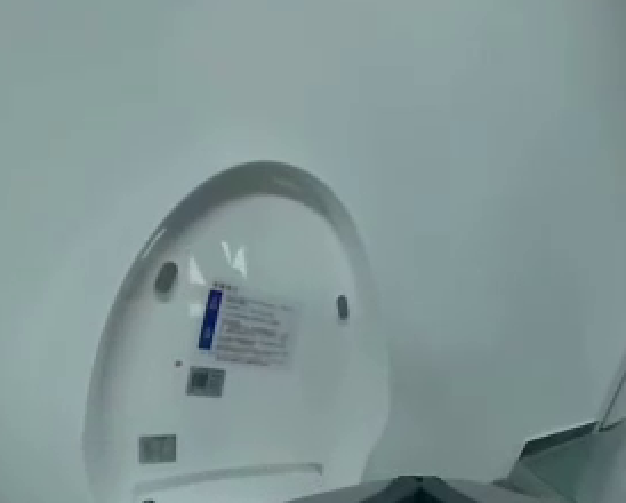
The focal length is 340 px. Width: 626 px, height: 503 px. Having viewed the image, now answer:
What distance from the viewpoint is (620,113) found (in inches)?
35.18

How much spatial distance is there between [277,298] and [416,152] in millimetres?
376

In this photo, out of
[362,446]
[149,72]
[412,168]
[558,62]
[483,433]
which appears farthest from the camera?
[483,433]

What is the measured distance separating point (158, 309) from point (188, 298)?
0.040m

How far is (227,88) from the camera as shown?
0.509m

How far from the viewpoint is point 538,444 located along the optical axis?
109.1 centimetres

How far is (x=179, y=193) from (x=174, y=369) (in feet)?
0.787

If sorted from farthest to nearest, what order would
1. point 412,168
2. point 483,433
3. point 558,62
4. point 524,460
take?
point 524,460, point 483,433, point 558,62, point 412,168

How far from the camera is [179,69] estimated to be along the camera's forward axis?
48.4cm

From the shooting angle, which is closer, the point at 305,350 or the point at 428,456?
the point at 305,350

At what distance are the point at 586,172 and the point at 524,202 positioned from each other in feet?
1.137

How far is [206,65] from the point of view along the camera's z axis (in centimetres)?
49.4

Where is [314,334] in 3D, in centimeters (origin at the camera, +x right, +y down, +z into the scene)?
(-0.1, 13.1, 54.4)

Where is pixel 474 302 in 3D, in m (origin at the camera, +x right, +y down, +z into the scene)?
(0.387, 0.121, 0.767)

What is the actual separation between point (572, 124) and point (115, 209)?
3.588 ft

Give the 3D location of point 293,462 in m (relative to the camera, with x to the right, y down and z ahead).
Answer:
(-0.048, 0.346, 0.520)

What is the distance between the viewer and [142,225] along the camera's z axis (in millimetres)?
496

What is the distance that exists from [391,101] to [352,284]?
0.335 metres

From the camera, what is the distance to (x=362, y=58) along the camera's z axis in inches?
22.32

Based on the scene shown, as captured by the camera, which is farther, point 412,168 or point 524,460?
point 524,460

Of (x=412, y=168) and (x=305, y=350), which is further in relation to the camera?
(x=412, y=168)

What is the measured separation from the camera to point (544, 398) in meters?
1.023

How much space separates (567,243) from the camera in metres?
0.883
